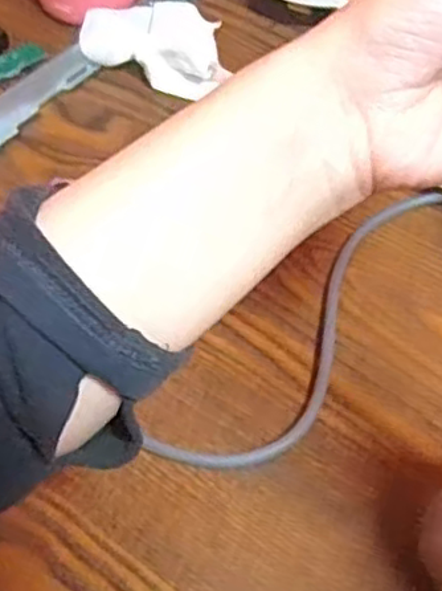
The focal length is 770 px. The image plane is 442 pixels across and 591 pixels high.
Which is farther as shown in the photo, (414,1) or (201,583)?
(201,583)

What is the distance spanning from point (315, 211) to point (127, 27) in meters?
0.360

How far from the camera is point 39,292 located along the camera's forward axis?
0.220 meters

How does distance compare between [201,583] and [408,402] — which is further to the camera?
[408,402]

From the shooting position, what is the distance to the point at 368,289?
43.9 cm

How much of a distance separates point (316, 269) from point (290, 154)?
22.7 cm

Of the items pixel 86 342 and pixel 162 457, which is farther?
pixel 162 457

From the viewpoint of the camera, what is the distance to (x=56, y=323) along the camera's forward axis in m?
0.220

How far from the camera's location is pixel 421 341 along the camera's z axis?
0.421 meters

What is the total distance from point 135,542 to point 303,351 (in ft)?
0.427

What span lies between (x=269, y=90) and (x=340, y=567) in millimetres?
226

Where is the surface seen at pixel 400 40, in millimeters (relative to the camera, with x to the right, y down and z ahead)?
(50, -70, 211)

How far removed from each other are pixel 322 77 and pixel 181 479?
221 mm

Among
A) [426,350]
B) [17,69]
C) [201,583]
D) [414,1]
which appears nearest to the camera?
[414,1]

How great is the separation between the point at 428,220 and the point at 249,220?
0.270m

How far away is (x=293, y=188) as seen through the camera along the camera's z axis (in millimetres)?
227

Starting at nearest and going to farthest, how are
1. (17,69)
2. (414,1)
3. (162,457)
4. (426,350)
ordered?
(414,1), (162,457), (426,350), (17,69)

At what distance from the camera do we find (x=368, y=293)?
43.7 centimetres

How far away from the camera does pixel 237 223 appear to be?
0.228m

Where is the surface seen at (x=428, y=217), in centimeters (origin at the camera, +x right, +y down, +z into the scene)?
(12.8, -4.8, 47.0)

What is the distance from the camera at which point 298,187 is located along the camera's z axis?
227 millimetres

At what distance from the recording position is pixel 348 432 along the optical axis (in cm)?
38.9

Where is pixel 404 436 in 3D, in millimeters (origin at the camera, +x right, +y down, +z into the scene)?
(94, 72, 388)
